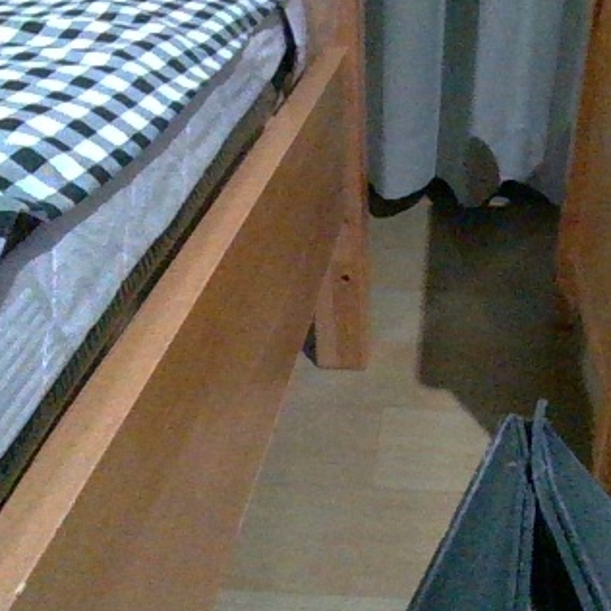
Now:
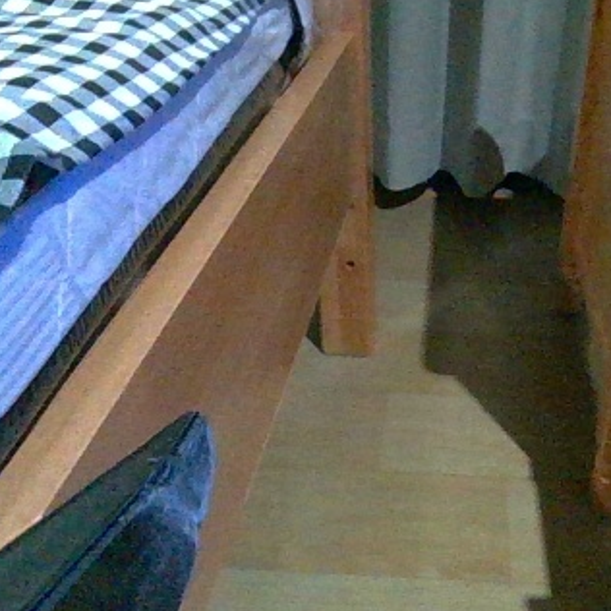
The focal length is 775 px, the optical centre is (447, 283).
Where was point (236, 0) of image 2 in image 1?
[228, 24]
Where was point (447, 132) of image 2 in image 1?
[443, 140]
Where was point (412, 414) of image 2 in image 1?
[408, 430]
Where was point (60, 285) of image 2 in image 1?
[45, 336]
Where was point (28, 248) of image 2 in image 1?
[10, 302]
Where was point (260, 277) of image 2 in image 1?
[252, 307]
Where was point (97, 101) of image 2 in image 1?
[83, 141]
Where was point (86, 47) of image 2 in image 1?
[72, 82]
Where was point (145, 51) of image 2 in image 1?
[134, 84]
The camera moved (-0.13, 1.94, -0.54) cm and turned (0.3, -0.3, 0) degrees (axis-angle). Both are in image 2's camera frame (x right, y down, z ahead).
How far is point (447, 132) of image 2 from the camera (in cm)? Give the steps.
In image 1: (443, 140)
Lens distortion: small
Corrected for the turn = (443, 140) rotated by (-0.3, 0.3, 0) degrees = (447, 144)
Parallax in y = 144 - 132 = 12 px
Pixels from centre = 144 - 283 = -139 px
Depth = (focal length * move down - pixels from centre * move ahead) / parallax = (775 * 1.94 - (-139) * (-0.54)) / 12 = (1503.5 - 75.06) / 12 = 1428.44 / 12 = 119.0 cm
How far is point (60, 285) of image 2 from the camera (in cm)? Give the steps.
In image 1: (45, 336)
Lens distortion: small
Corrected for the turn = (45, 336) rotated by (-0.3, 0.3, 0) degrees = (50, 340)
Parallax in y = 340 - 285 = 55 px
Pixels from centre = 340 - 283 = 57 px
Depth = (focal length * move down - pixels from centre * move ahead) / parallax = (775 * 1.94 - 57 * (-0.54)) / 55 = (1503.5 - (-30.78)) / 55 = 1534.28 / 55 = 27.9 cm
